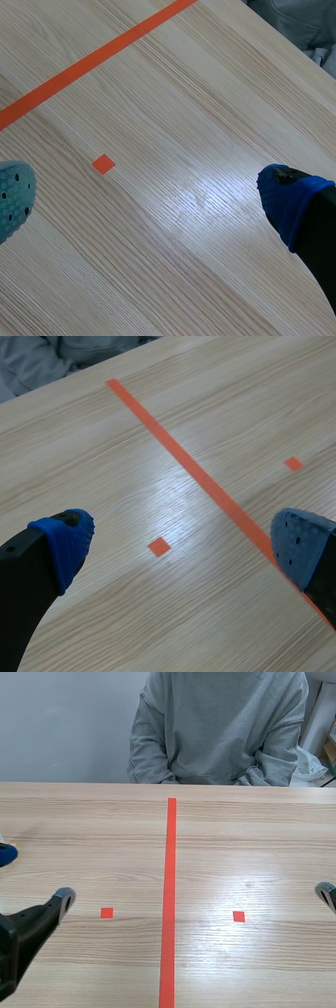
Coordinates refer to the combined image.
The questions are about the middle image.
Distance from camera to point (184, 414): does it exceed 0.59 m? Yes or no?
No.
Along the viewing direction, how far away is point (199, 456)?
I'd estimate 0.40 m.
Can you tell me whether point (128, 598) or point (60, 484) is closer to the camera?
It looks like point (128, 598) is nearer.
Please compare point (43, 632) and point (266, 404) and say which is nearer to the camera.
Point (43, 632) is nearer the lens.
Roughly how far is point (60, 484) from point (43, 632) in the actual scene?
Best guess: 0.19 m.
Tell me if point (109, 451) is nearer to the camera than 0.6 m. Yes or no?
Yes.
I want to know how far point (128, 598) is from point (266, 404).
Somewhere around 0.37 m.
